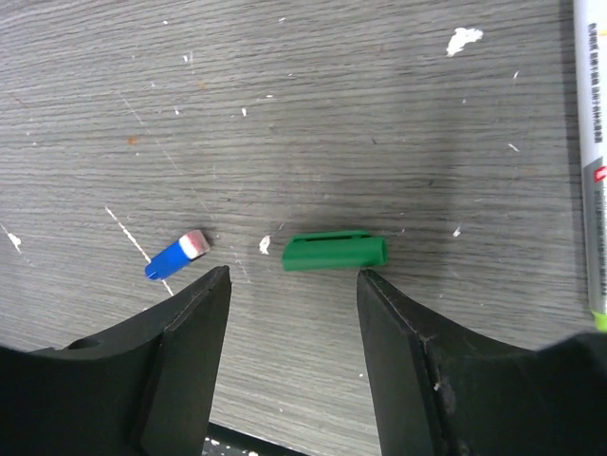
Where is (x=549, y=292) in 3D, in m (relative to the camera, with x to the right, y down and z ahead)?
(0.086, 0.020, 0.126)

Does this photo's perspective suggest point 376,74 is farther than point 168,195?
No

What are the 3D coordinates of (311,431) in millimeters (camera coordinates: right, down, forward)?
(7, 101, 189)

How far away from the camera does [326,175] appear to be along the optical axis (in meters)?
0.146

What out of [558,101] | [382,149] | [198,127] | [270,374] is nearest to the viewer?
[558,101]

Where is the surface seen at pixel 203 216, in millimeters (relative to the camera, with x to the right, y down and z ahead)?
(-45, -8, 176)

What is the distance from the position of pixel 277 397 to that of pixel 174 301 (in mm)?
111

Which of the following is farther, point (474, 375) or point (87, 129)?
point (87, 129)

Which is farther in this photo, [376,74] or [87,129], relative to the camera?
[87,129]

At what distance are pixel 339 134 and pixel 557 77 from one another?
2.72 inches

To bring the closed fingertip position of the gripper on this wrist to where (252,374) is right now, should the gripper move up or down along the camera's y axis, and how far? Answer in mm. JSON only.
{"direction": "down", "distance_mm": 56}

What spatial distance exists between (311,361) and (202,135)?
115mm

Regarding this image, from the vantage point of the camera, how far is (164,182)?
0.589 ft

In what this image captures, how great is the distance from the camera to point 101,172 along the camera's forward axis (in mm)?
195

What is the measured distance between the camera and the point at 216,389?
0.208m

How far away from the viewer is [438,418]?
2.60 inches

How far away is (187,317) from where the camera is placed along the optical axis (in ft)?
0.306

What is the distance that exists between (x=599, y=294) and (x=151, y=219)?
0.186 meters

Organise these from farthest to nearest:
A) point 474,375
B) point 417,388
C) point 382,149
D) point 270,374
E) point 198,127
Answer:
point 270,374, point 198,127, point 382,149, point 417,388, point 474,375

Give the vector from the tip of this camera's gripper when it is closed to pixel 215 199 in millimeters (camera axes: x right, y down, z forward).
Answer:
(-36, -33, 21)

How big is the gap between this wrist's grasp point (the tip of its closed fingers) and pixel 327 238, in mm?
21

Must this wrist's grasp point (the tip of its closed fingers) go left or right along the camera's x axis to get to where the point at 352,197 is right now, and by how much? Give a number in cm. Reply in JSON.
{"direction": "right", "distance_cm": 2.3}

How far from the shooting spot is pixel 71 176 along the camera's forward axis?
205mm

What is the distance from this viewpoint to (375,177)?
5.47 inches

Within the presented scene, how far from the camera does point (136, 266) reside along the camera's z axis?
0.205 m

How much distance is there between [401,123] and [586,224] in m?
0.065

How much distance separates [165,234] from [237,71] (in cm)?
8.8
